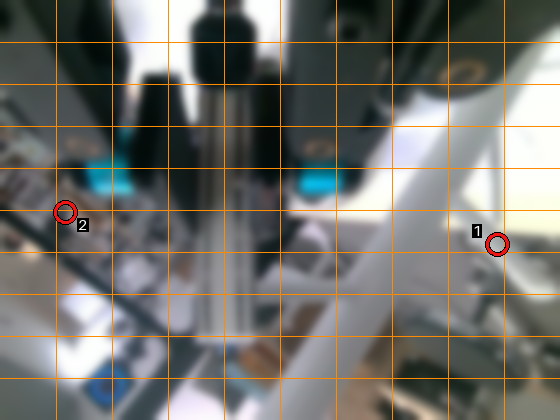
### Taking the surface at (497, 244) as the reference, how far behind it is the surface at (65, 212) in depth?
Roughly 8.0 ft.

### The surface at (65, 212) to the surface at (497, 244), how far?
Roughly 9.5 ft.

